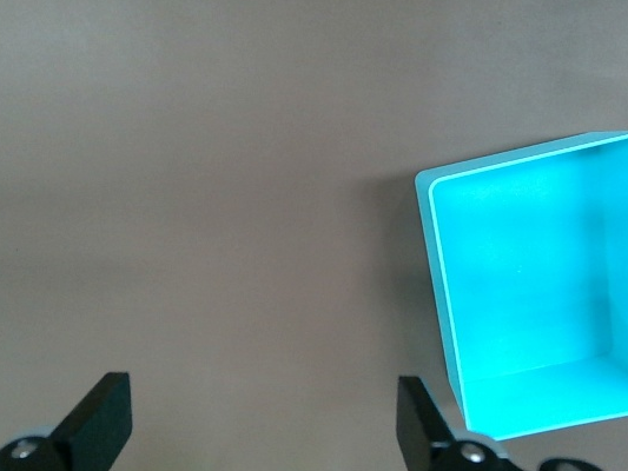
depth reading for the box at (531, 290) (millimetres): 594
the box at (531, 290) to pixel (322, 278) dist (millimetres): 270
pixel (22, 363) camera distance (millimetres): 614
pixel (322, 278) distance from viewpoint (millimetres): 588
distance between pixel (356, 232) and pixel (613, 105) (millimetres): 334
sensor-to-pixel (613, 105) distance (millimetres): 534
